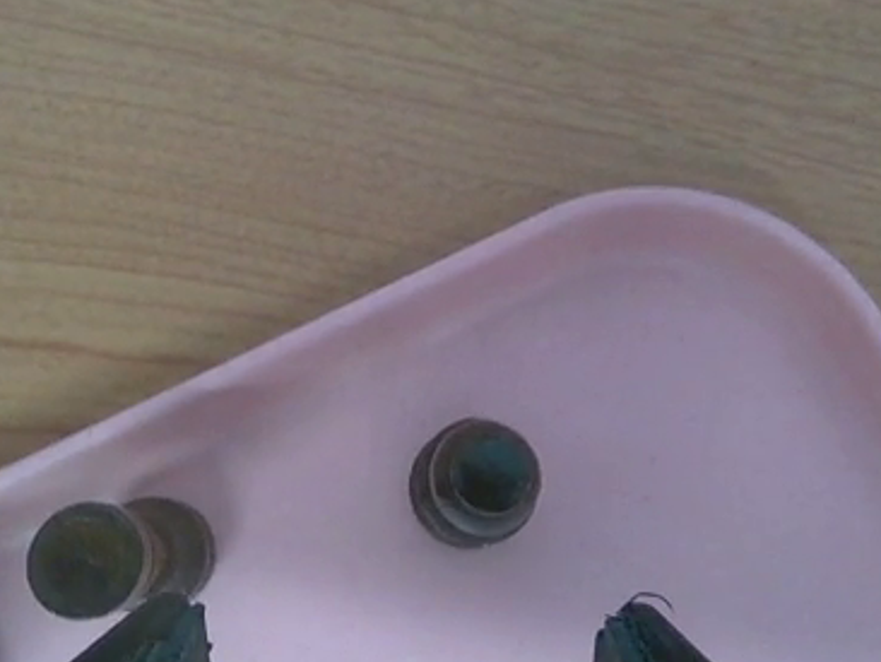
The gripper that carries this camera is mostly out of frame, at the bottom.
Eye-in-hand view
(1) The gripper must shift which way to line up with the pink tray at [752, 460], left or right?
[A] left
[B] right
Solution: [B]
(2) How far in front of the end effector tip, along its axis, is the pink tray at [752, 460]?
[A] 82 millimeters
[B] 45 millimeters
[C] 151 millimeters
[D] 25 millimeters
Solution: [B]
